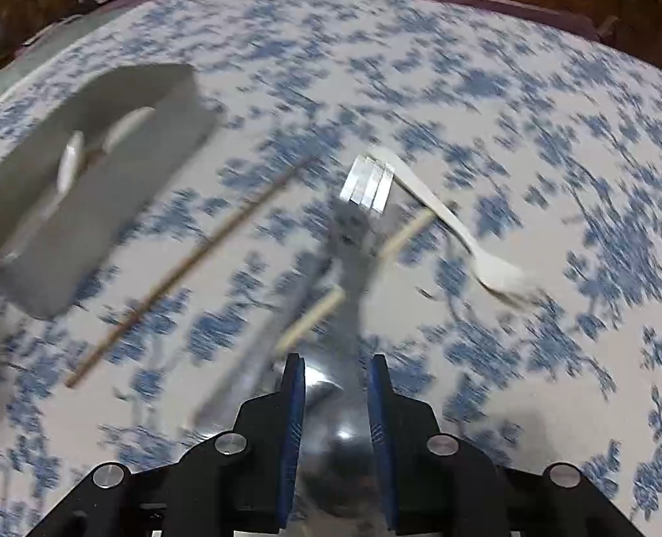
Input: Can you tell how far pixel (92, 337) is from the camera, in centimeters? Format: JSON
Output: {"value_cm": 19.3}
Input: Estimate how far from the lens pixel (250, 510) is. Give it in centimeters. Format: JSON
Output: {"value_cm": 6.3}
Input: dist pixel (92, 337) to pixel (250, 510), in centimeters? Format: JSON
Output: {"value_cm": 17.6}
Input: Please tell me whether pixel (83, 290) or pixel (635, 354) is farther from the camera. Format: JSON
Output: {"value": "pixel (83, 290)"}
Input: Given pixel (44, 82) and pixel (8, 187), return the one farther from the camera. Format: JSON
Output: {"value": "pixel (44, 82)"}
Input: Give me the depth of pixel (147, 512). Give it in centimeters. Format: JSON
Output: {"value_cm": 6.2}
